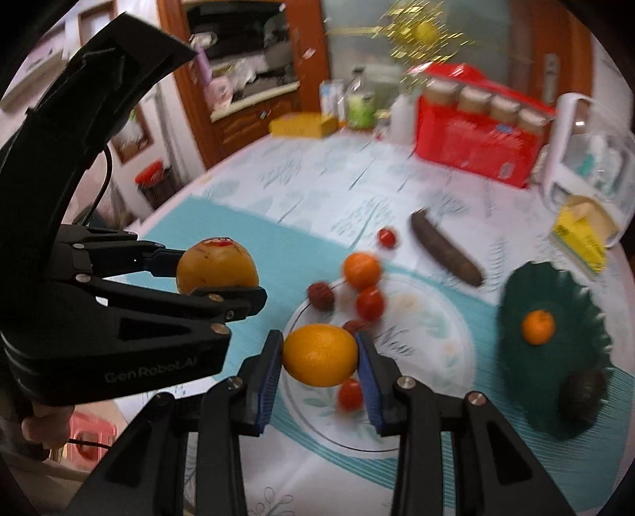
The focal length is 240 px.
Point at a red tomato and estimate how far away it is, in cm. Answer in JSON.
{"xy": [369, 303], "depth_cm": 23.0}
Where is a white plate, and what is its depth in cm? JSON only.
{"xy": [422, 332], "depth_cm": 22.8}
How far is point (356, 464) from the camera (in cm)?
15.7
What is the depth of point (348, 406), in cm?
17.8
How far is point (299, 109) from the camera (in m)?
1.639
